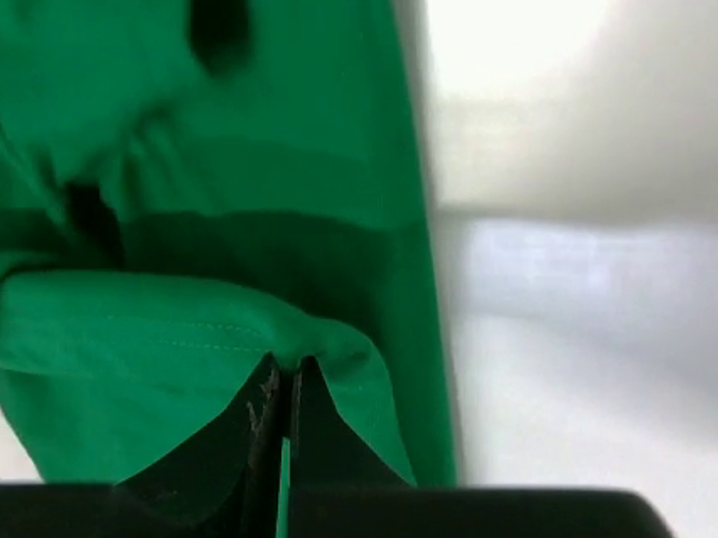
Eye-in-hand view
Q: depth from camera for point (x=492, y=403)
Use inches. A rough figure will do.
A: 7 inches
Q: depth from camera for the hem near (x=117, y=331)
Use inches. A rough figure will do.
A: 8 inches
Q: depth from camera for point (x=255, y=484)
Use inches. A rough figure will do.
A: 3 inches
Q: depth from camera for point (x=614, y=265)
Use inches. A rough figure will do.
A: 6 inches
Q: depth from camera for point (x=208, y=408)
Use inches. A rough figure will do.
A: 8 inches
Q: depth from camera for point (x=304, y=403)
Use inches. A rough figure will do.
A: 4 inches
